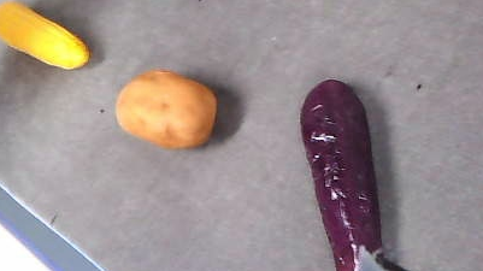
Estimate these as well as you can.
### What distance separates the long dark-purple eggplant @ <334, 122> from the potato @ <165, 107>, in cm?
approx. 12.9 centimeters

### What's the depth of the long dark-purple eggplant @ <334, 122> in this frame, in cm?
approx. 38.0 centimeters

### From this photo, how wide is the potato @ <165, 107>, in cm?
approx. 5.9 centimeters

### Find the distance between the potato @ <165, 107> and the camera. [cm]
approx. 42.7 centimeters

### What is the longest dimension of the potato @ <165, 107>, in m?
approx. 0.083 meters

